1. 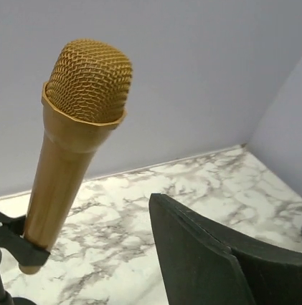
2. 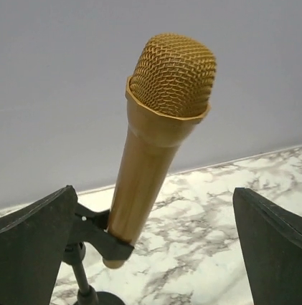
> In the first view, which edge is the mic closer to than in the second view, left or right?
left
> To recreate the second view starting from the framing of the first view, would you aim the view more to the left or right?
left
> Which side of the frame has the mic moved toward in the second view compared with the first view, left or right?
right
